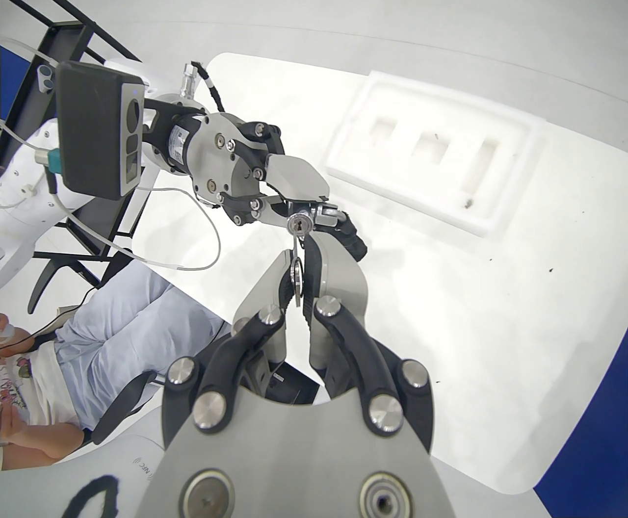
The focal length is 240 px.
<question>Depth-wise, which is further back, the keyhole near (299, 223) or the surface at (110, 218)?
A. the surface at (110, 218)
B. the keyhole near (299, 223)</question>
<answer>A</answer>
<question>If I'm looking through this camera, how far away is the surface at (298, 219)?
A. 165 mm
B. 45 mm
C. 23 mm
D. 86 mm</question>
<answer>A</answer>
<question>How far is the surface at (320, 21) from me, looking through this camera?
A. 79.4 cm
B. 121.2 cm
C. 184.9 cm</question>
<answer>B</answer>
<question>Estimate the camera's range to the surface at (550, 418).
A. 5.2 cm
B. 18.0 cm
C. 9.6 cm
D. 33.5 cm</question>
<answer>D</answer>
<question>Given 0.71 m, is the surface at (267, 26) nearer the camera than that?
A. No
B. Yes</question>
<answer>A</answer>
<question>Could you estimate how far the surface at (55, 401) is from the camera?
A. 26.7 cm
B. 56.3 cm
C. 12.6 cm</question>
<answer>B</answer>
